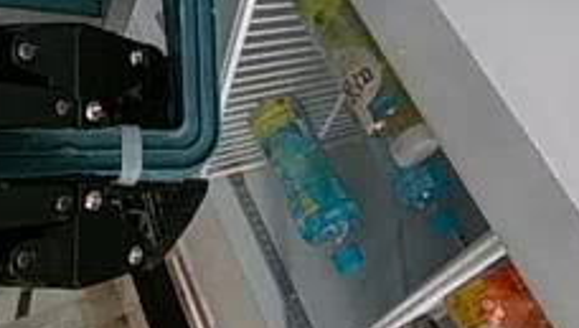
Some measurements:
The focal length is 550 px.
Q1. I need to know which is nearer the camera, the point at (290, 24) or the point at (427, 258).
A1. the point at (290, 24)

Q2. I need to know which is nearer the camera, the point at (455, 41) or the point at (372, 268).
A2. the point at (455, 41)

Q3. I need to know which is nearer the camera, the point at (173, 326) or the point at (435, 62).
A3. the point at (435, 62)

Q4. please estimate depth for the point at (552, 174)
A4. 19.1 cm

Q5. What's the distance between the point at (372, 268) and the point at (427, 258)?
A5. 9.5 cm

